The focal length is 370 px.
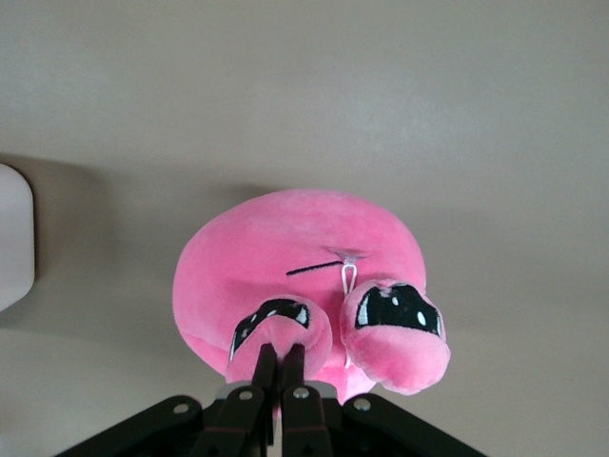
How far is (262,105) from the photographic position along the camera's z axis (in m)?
0.462

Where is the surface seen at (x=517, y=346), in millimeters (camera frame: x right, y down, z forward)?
(304, 167, 527)

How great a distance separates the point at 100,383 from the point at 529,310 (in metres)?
0.643

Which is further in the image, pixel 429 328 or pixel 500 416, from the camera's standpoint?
pixel 500 416

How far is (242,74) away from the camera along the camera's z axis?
0.455 m

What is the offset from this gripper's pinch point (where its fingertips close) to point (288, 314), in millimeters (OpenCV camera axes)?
(2, -21, 7)

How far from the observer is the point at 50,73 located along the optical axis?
1.510 ft

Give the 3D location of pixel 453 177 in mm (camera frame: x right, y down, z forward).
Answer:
(190, -68, 476)

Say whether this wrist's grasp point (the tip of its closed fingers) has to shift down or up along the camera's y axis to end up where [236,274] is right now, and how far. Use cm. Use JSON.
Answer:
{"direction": "up", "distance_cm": 3.1}

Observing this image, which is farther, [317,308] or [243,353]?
[317,308]

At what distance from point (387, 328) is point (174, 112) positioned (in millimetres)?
406

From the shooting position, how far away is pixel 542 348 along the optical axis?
1.728 feet

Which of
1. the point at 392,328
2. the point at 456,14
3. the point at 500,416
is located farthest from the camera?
the point at 500,416

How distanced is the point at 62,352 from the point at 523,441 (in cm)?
71.7

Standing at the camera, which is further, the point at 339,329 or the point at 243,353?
the point at 339,329

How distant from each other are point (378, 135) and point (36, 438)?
70.3 cm

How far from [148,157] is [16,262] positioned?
21.4cm

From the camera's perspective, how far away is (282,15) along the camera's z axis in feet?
1.439

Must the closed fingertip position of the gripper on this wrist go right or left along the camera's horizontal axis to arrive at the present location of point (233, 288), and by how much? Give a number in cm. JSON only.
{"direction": "left", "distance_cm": 3.6}

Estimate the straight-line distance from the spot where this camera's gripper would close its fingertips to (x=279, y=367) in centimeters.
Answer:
1.6

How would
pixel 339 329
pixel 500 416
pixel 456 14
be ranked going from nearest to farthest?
pixel 339 329, pixel 456 14, pixel 500 416

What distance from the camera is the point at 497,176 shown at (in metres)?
0.474

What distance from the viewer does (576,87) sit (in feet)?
1.467

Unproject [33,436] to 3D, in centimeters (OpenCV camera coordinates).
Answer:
(-43.7, 33.1, 58.6)

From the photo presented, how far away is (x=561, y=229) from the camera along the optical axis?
48.7 centimetres

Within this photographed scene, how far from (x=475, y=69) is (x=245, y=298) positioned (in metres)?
0.404

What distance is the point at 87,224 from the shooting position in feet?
1.650
